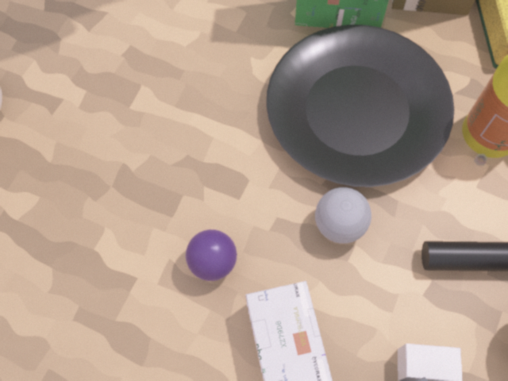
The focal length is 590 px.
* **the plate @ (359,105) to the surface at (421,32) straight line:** 111mm
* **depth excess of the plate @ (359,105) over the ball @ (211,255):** 93mm
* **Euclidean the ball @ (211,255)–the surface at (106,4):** 313mm
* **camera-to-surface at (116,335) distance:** 483mm
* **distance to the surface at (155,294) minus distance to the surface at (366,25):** -80mm
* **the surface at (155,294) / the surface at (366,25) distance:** 326mm
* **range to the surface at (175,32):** 599mm
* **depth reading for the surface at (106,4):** 614mm
